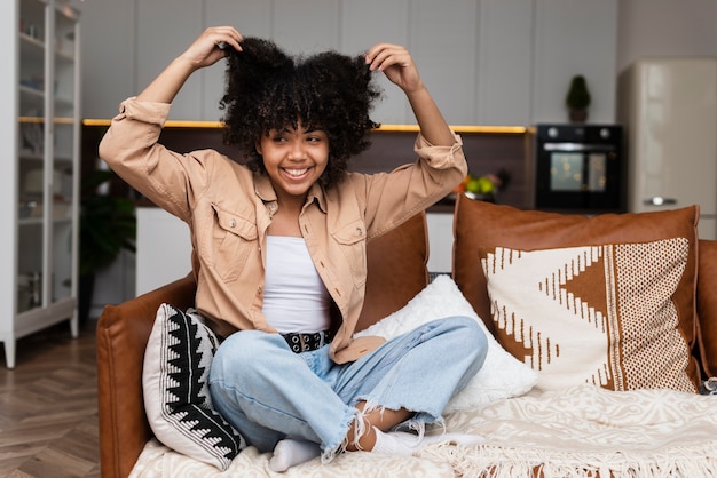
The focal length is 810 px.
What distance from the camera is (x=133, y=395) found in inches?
59.2

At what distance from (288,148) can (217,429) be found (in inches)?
25.5

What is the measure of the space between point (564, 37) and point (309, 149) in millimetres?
4178

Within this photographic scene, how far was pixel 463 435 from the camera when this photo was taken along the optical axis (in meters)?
1.62

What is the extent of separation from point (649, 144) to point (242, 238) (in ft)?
13.0

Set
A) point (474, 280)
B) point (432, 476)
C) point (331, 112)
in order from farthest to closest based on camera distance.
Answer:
point (474, 280)
point (331, 112)
point (432, 476)

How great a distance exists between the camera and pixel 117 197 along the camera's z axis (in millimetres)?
5738

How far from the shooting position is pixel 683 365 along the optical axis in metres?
2.02

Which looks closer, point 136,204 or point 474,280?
point 474,280

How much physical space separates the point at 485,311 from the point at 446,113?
358 cm

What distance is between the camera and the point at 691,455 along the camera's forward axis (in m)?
1.54

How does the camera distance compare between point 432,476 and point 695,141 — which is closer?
point 432,476

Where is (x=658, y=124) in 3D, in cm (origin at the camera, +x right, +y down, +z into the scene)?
(188, -72, 509)

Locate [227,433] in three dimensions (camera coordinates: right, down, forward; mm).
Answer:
(-251, 373, 1548)

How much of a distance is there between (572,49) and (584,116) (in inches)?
18.7

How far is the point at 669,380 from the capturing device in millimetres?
1992

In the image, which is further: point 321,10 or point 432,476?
point 321,10

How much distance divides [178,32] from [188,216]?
410cm

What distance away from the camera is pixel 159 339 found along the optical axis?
5.02 feet

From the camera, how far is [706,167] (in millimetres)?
5066

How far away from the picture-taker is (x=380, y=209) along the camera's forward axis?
1.99 metres

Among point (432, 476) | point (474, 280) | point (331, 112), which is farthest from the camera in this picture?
point (474, 280)

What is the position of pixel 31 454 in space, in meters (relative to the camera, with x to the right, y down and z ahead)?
(-1.02, 0.67, 2.52)
